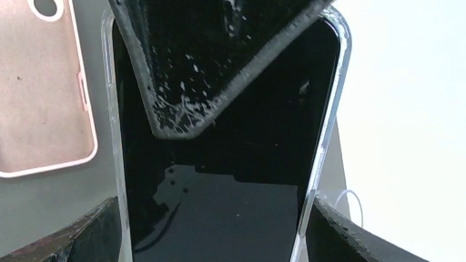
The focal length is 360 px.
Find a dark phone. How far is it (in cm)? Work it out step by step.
Pixel: (217, 197)
Edge pixels: (124, 173), (311, 168)
Size in the image = √((311 − 124)² + (173 − 168)²) = 187 px
Real size ≈ 6.8 cm
Distance = focal length × real size ÷ size in the image = 360 × 6.8 ÷ 187 = 13.1 cm
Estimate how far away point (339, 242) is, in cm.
10.4
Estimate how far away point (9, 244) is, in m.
0.239
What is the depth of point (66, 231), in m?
0.104
